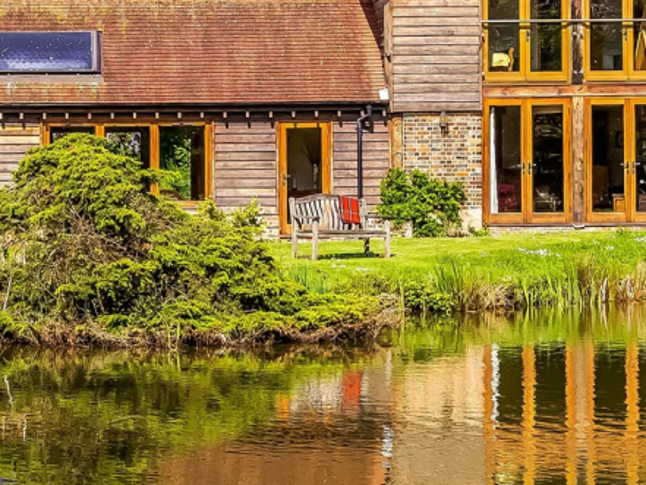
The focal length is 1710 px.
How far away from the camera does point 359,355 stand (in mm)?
18804

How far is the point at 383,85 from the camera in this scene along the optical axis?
92.2 ft

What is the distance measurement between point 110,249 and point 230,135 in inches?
328

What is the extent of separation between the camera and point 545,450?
13560mm

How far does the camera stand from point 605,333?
19.9 m

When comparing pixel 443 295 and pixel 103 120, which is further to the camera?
pixel 103 120

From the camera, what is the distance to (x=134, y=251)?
19720 mm

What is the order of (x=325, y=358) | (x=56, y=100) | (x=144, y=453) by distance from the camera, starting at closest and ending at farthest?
(x=144, y=453), (x=325, y=358), (x=56, y=100)

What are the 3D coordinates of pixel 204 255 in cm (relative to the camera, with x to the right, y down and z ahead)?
(-135, 15, 1937)

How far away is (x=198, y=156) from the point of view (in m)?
28.3

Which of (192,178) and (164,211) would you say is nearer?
(164,211)

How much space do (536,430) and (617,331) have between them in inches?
234

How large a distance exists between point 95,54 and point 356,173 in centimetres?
470

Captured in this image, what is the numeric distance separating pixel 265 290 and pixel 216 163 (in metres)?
8.59

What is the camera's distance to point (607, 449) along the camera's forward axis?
13.6 m

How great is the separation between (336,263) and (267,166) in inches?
231

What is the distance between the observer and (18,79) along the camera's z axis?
27.2 meters

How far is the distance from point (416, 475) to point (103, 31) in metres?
17.3

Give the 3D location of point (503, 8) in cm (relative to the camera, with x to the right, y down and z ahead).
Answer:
(308, -401, 2926)

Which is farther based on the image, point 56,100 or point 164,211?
point 56,100

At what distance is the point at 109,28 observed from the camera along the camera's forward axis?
28.5 meters

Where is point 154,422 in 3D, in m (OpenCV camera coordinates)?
(-1.45, 1.55, 14.73)

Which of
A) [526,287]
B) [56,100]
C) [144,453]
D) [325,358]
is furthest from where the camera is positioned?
[56,100]
